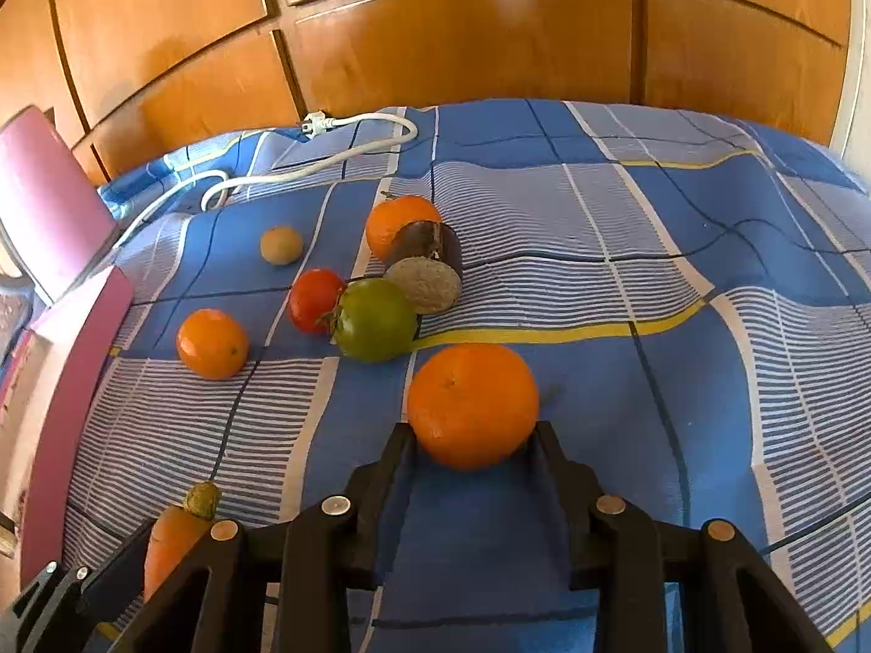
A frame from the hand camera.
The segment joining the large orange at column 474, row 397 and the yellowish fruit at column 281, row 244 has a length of 16 cm.
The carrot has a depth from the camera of 8 cm.
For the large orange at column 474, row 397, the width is 4 cm.
